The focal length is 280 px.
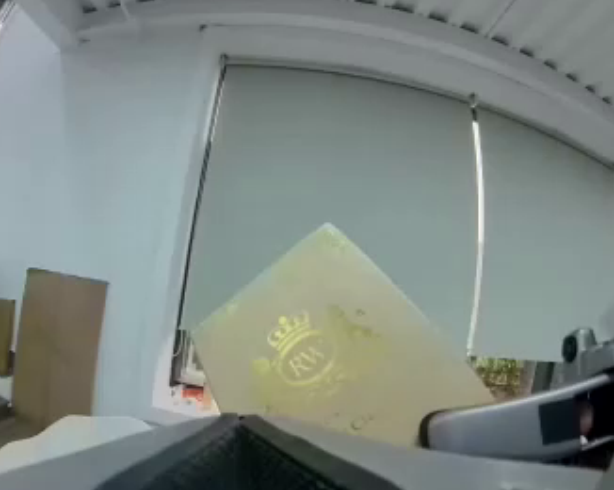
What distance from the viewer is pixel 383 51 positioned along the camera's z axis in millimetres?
1738

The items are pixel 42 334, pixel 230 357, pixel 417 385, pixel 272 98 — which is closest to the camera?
pixel 417 385

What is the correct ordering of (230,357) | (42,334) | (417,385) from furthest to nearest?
(42,334)
(230,357)
(417,385)

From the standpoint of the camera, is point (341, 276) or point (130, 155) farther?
point (130, 155)

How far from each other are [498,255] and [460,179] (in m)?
0.541

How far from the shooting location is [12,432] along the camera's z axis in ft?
2.544

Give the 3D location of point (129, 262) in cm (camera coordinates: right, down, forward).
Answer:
(-92.2, 7.7, 129.0)

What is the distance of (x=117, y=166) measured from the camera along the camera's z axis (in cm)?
137.9

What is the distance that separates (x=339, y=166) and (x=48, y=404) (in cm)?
223.0

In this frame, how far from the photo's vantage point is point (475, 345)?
1.677 metres

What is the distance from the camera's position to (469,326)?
1.693 meters

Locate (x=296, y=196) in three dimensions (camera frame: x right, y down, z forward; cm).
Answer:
(-5.6, -28.1, 167.4)

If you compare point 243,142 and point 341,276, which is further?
point 243,142

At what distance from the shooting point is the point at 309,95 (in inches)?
71.01

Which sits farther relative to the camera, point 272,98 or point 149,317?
point 272,98

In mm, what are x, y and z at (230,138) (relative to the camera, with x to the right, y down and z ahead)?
(-452, -674, 1695)

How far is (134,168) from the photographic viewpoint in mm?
1391

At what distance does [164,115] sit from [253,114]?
1.806 ft

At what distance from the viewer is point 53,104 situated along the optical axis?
138.7cm

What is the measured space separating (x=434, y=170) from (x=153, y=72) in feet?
6.139

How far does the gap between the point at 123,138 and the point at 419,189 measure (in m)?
1.805

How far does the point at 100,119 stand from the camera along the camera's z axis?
4.644 ft

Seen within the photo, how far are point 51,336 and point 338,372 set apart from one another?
5.732 feet
